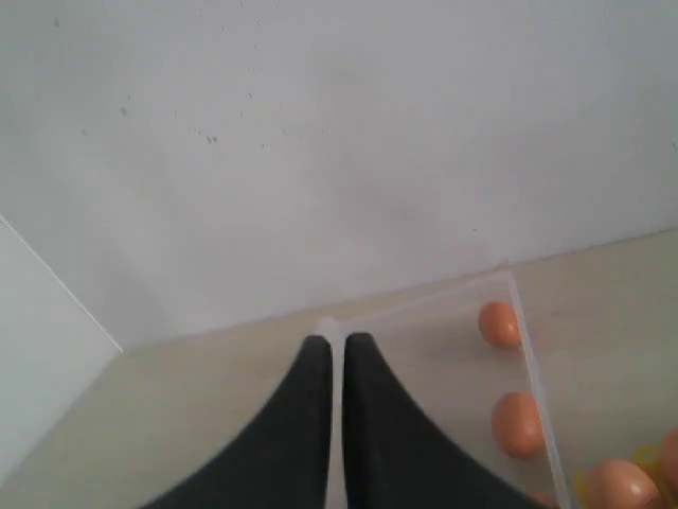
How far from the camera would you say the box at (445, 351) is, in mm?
591 millimeters

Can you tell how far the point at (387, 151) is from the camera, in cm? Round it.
62 centimeters

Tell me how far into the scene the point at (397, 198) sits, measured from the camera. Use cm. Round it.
66 centimeters

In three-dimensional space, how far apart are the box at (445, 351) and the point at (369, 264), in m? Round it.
0.19 meters

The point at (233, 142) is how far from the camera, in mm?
677 millimeters

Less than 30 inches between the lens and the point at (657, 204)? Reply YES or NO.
YES

